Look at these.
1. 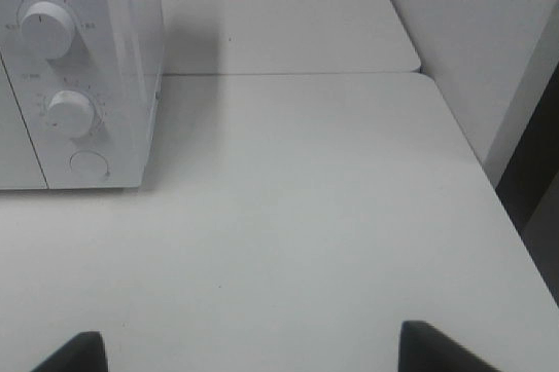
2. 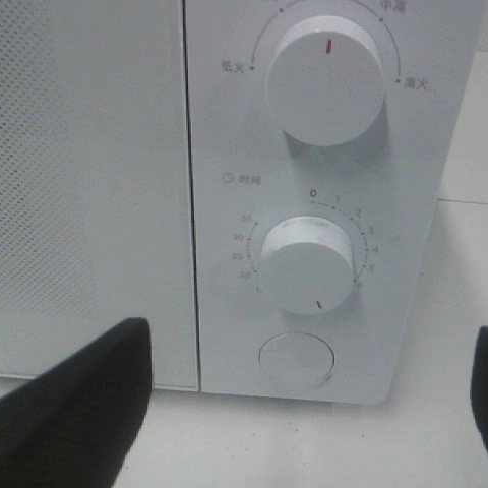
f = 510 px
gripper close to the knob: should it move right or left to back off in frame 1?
right
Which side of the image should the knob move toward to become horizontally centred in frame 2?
left
